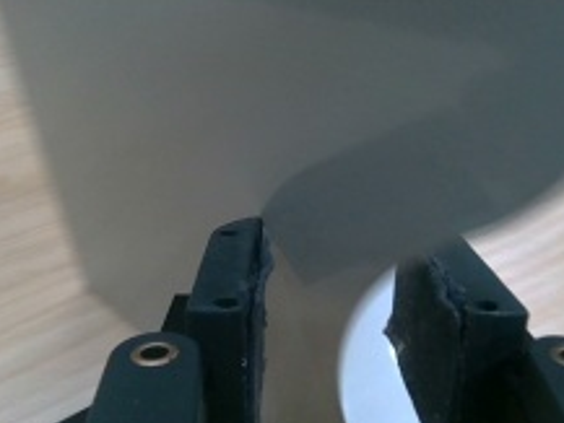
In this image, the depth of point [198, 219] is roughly 5 in.
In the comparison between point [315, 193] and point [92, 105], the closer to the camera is point [315, 193].
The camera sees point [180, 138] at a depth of 4 in.
